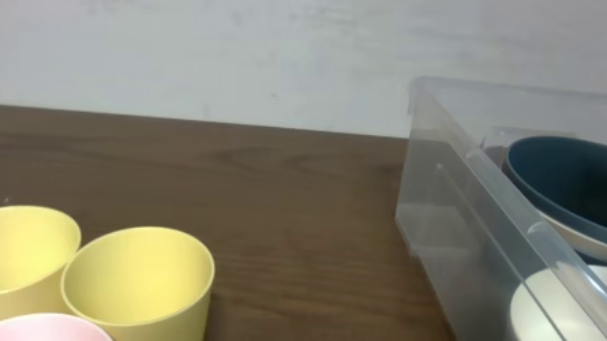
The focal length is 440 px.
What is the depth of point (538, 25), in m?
0.540
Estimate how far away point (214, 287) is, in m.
0.349
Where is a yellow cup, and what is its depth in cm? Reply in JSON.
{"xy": [139, 274], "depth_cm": 27.4}
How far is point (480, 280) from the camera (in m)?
0.282
